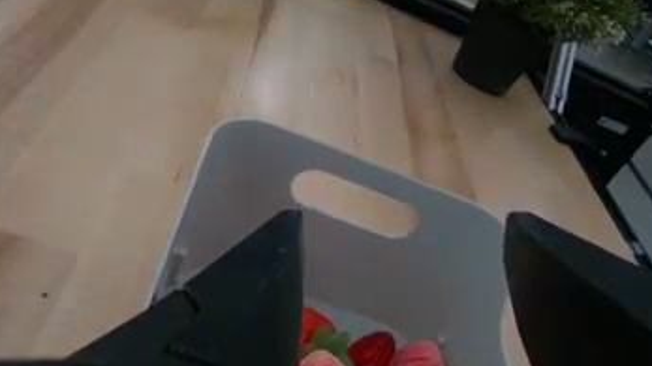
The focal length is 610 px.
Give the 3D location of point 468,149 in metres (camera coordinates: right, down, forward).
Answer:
(0.121, -0.029, 0.510)

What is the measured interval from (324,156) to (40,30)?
9.07 inches

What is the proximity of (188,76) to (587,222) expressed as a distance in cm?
33.7

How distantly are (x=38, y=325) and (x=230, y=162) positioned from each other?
9.4 centimetres

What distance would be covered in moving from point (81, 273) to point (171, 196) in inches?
2.65

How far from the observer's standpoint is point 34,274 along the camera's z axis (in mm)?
251

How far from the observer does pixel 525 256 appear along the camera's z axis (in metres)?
0.097

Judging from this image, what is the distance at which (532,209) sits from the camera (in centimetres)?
47.3

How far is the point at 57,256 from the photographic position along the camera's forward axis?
0.859 ft

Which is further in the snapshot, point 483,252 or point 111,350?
point 483,252

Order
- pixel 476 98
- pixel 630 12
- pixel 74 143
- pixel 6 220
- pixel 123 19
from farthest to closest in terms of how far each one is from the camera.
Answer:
pixel 476 98 → pixel 630 12 → pixel 123 19 → pixel 74 143 → pixel 6 220

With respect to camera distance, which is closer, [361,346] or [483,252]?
[361,346]

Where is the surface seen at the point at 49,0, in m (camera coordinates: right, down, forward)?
(-0.186, -0.123, 0.410)

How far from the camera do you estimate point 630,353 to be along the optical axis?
68 millimetres

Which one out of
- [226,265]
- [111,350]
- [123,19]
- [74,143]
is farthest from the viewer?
[123,19]

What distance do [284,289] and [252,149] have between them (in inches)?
6.71

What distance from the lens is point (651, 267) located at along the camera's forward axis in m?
0.480

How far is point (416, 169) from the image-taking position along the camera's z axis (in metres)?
0.442

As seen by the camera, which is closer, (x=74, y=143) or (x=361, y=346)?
(x=361, y=346)

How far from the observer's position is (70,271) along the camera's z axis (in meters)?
0.260

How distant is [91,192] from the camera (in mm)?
296

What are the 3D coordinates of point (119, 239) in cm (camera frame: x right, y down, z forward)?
(-9.3, 2.5, 28.2)

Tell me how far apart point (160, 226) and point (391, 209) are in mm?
152
